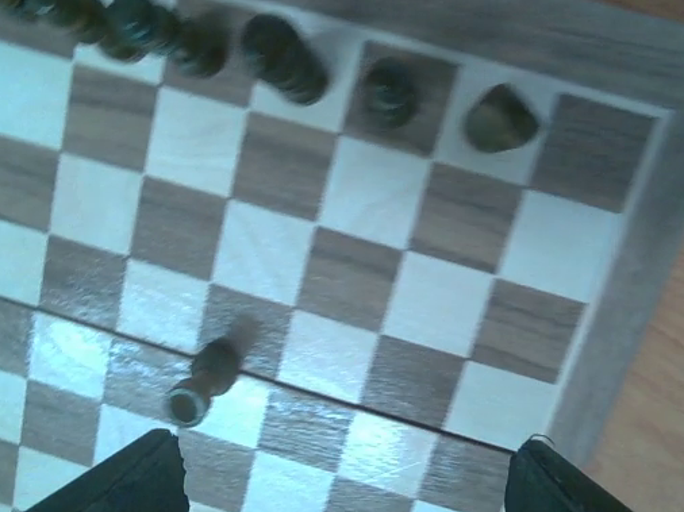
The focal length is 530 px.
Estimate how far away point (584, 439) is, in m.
0.181
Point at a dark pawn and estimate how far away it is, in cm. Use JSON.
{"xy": [279, 58], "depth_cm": 11.9}
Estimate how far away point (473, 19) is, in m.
0.158
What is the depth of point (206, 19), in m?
0.166
